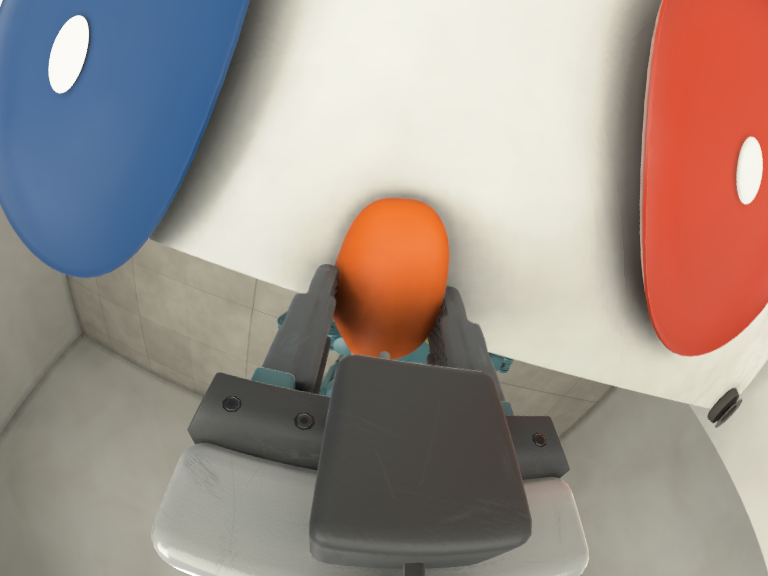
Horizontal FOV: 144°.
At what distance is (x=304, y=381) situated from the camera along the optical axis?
8.6cm

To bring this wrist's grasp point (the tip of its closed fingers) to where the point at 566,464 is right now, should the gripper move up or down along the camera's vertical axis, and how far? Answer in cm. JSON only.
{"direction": "down", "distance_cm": 4.1}

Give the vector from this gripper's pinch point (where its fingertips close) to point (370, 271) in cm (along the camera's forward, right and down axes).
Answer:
(-2.6, -0.7, -1.2)

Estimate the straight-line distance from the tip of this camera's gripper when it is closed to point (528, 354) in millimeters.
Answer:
112

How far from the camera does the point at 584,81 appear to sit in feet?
0.34

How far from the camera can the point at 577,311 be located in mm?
173

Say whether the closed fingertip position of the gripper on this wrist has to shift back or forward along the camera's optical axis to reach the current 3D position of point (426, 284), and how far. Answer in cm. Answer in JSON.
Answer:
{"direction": "back", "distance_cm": 2.7}

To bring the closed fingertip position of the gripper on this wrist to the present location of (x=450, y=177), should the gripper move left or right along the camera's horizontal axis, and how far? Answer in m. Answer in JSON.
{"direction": "right", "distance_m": 0.031}

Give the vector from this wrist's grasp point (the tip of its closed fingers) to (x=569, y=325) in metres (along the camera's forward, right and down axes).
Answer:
(0.021, 0.124, 0.020)

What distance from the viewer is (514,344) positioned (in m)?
0.19

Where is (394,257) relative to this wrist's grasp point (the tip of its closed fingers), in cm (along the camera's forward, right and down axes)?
(-3.0, 0.4, -1.8)

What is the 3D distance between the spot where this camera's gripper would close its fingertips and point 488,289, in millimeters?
59

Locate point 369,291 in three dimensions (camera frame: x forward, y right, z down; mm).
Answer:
(134, -6, 2)

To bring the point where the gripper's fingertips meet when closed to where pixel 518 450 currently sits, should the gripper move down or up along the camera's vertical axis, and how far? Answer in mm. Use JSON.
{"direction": "down", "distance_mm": 36}

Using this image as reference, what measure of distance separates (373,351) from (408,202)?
73 mm

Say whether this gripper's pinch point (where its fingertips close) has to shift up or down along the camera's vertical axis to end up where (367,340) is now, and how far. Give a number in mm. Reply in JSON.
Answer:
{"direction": "down", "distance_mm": 20}

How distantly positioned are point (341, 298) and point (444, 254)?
5.4 cm

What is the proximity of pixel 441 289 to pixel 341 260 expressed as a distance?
48 millimetres

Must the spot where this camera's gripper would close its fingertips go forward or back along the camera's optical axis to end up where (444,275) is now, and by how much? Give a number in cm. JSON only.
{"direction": "back", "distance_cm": 2.6}

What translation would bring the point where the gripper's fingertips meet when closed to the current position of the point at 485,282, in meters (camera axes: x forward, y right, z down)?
(0.006, 0.056, -0.008)
